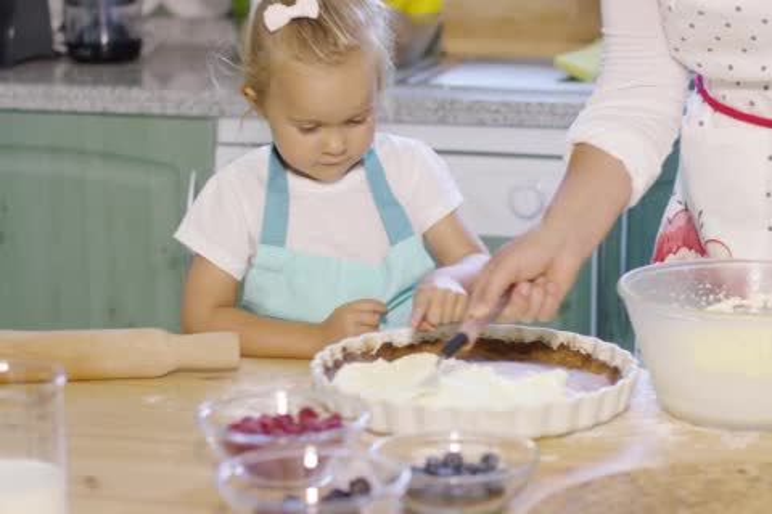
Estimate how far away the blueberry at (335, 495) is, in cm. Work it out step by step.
Endpoints: (322, 498), (351, 494)
True size ≈ 2.1 cm
Size in pixels = √((351 - 322)² + (498 - 494)²) = 29 px
Focal length ≈ 2340 px
Depth = focal length × true size / size in pixels = 2340 × 2.1 / 29 = 169.4 cm
